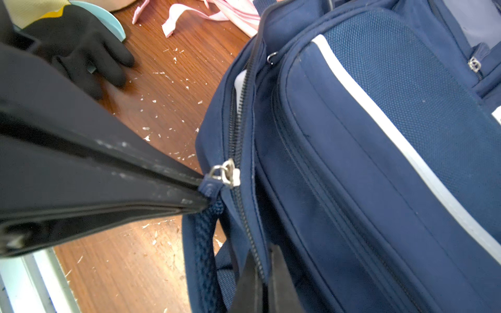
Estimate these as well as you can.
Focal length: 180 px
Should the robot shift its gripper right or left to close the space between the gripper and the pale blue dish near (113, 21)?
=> left
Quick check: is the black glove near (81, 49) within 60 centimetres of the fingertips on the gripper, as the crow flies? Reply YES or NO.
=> YES
